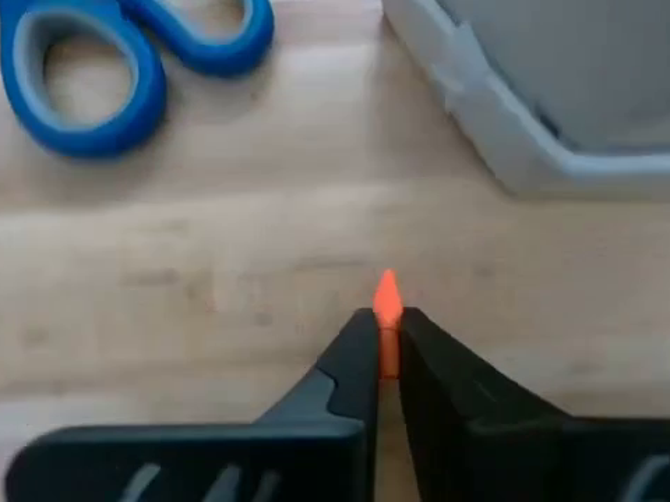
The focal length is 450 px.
Guess how far the spot at 616,218 is from the lens.
Options: 4.5 inches | 7.6 inches | 2.6 inches
4.5 inches
I need to know which is nearer the camera, the spot at 98,69 or the spot at 401,458.
Options: the spot at 401,458 | the spot at 98,69
the spot at 401,458
Compute the depth of the blue scissors at 102,63 in camera coordinates.
Options: 3.1 inches | 5.0 inches
5.0 inches
Seen from the camera, which is farther off, the spot at 236,138 or the spot at 387,336?
Options: the spot at 236,138 | the spot at 387,336
the spot at 236,138
